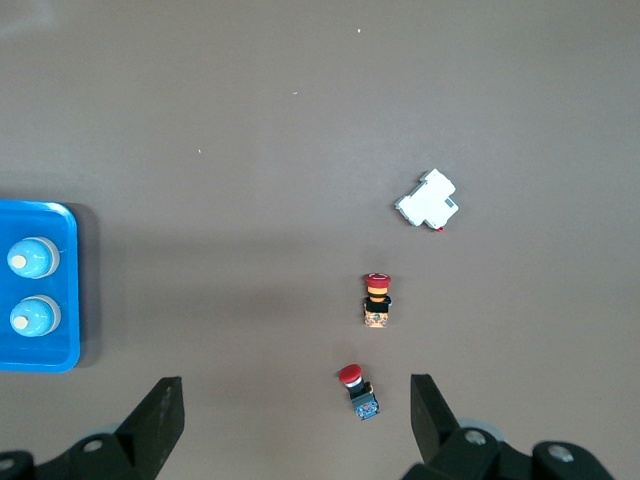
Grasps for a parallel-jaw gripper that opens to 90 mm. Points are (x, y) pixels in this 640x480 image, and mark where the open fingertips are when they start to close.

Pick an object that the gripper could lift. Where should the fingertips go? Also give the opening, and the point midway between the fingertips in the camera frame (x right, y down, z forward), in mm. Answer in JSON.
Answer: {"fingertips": [[344, 396], [376, 381]], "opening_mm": 57, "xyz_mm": [61, 234, 612]}

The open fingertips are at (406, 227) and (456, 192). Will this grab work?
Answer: Yes

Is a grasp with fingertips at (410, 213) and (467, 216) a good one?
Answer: No

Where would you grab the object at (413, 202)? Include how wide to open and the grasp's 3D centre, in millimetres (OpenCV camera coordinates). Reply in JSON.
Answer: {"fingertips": [[398, 219], [453, 198]], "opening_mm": 89, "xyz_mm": [155, -49, 578]}

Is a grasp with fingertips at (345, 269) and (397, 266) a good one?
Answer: No

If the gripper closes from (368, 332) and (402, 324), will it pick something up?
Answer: No

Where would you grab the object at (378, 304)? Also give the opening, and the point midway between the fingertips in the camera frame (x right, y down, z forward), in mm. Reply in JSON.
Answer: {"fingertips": [[358, 299], [395, 299]], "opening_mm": 56, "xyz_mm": [84, 89, 595]}

